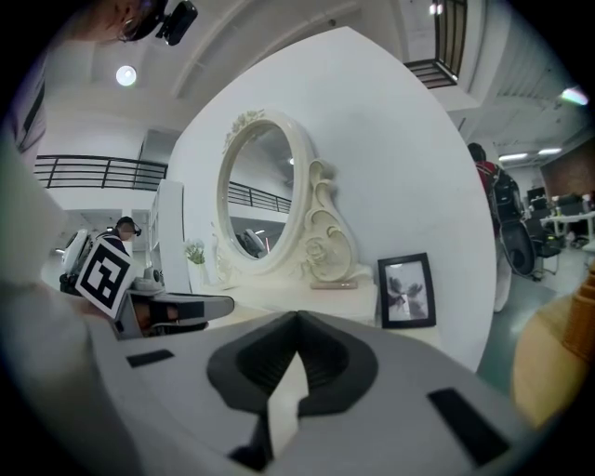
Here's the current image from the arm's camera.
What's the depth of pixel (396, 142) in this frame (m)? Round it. 0.27 metres.
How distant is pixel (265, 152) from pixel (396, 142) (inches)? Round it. 18 inches.
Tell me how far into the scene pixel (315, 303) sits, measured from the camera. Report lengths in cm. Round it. 26 centimetres.
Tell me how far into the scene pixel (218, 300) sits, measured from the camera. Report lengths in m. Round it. 0.14 metres.
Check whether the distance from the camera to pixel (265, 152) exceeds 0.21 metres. Yes.
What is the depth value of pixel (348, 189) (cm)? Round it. 35 centimetres.
